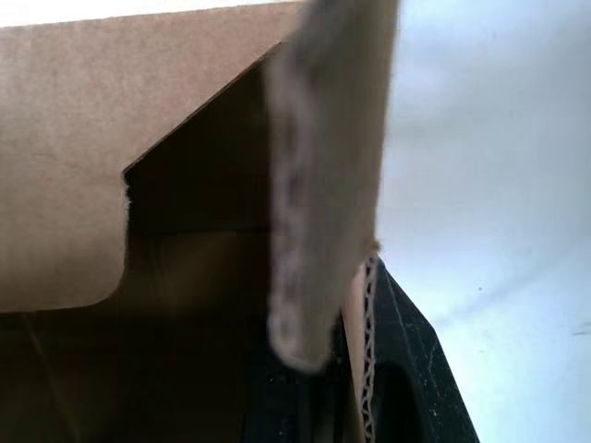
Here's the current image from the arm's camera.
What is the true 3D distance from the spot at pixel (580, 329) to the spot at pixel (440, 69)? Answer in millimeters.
I'd say 156 millimeters.
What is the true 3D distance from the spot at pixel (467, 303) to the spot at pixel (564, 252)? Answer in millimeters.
I'd say 59 millimeters.
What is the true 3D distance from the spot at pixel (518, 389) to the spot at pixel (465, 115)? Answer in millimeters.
I'd say 146 millimeters.
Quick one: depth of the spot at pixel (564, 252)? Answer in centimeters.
It's 18.7 centimeters away.
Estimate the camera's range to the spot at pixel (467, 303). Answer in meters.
Around 0.184 meters.
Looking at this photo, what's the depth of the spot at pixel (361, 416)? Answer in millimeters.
65 millimeters or so.
